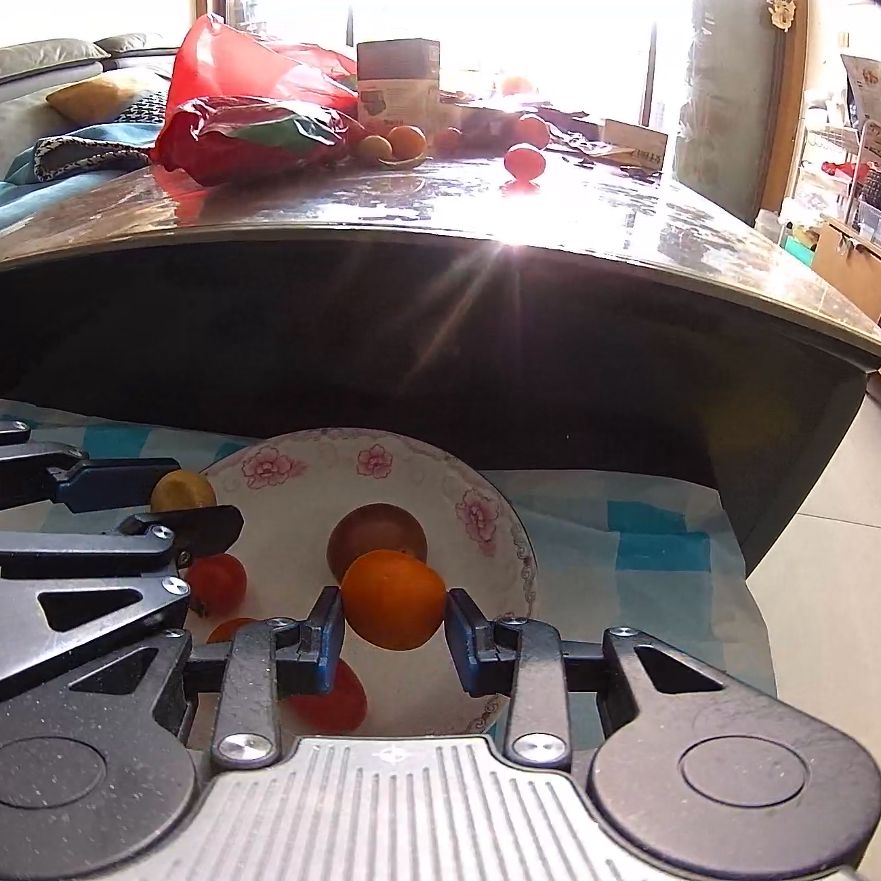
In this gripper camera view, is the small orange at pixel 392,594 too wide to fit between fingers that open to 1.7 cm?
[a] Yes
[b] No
[a] Yes
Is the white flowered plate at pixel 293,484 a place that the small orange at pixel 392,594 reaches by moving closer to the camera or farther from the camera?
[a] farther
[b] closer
[a] farther
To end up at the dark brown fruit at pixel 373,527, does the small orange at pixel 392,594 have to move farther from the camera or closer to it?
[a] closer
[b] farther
[b] farther
